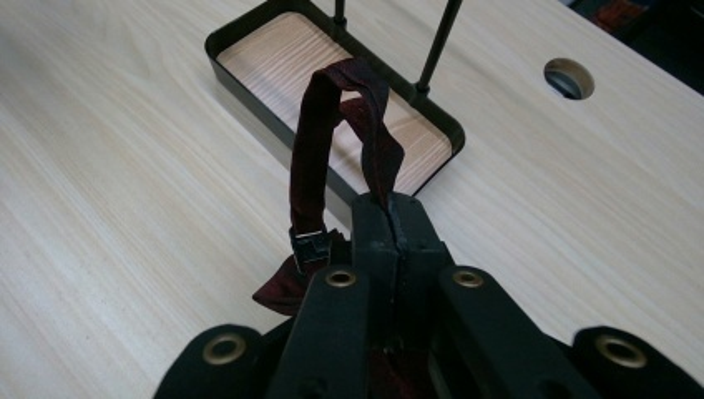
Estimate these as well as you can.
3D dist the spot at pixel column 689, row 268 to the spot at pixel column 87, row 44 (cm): 51.7
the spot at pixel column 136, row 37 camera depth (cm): 30.7
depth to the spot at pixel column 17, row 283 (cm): 22.6
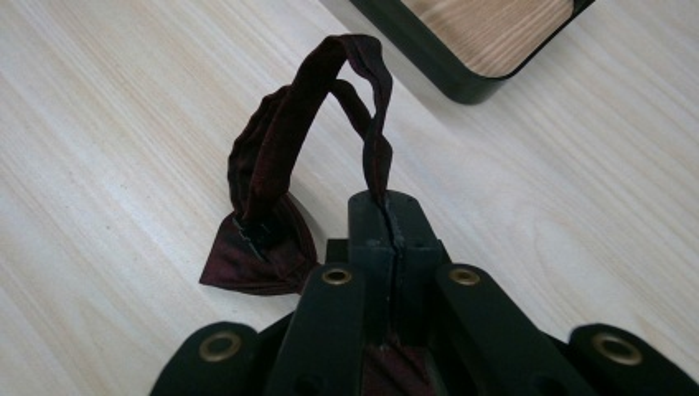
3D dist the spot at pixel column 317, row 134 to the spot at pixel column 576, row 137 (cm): 14.4
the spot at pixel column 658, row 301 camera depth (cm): 18.5
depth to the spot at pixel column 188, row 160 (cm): 18.5
